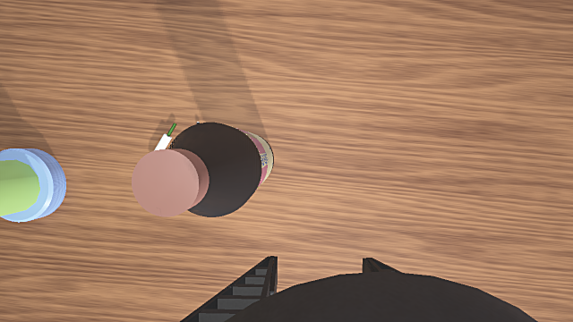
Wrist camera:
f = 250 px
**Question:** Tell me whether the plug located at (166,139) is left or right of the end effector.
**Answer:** left

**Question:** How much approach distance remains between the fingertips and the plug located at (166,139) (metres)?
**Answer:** 0.184 m

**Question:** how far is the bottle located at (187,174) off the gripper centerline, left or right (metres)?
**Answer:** left 0.059 m

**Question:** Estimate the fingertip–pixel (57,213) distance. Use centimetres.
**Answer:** 36.9 cm

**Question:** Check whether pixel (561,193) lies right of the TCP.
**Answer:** yes

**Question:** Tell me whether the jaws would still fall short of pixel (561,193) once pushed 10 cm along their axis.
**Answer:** yes

